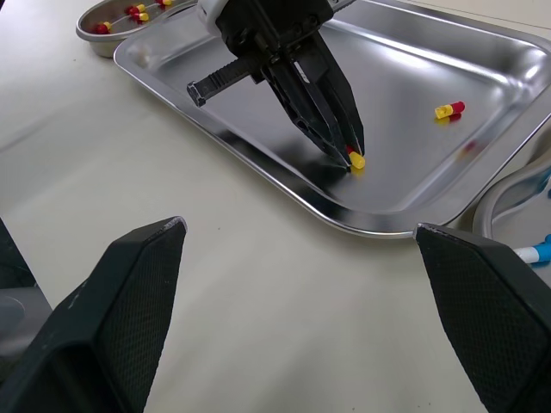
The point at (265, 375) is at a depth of 0.141 m.
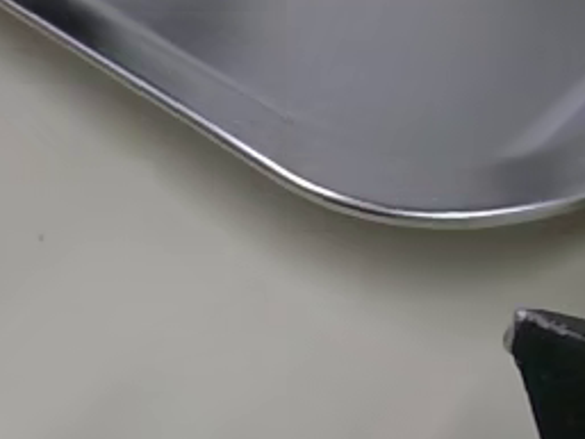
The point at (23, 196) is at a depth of 0.200 m.
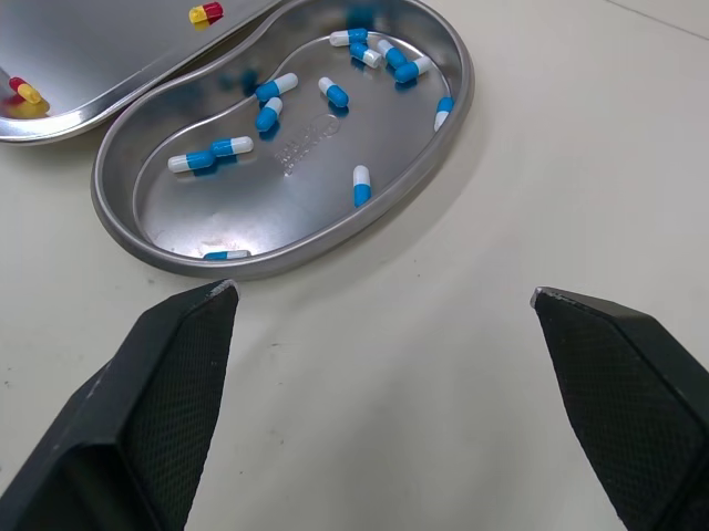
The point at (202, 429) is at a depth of 0.077 m.
